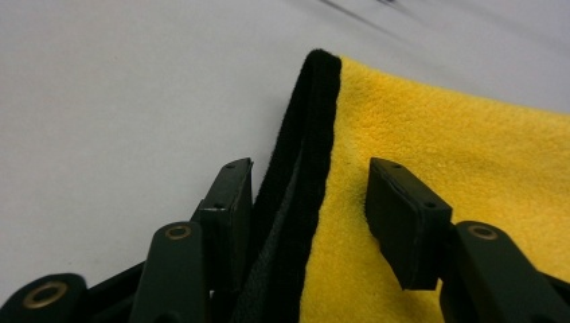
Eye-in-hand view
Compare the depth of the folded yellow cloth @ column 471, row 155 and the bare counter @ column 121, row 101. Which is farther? bare counter
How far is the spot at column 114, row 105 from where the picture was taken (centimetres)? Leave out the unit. 13.0
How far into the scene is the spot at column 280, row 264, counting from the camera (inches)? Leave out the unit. 3.2
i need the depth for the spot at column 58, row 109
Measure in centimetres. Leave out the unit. 12.7
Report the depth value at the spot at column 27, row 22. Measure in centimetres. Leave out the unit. 14.7
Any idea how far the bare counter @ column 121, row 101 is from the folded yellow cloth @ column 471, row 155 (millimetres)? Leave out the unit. 143
